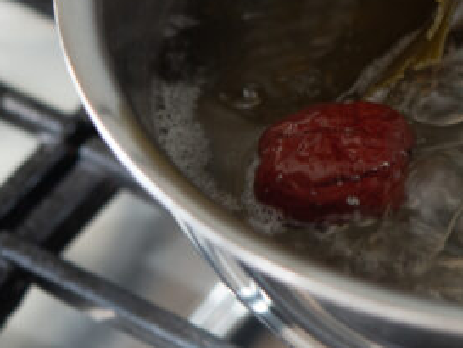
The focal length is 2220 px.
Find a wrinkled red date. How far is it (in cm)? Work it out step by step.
Pixel: (334, 162)
Edge pixels: (253, 179), (411, 145)
Apparent size = √((411 − 253)² + (179 − 145)²) = 162 px
True size ≈ 2.9 cm
Distance from the camera = focal length × true size ÷ apparent size = 2220 × 2.9 ÷ 162 = 39.7 cm
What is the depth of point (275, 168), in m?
0.401
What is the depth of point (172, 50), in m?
0.441
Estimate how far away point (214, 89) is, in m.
0.433
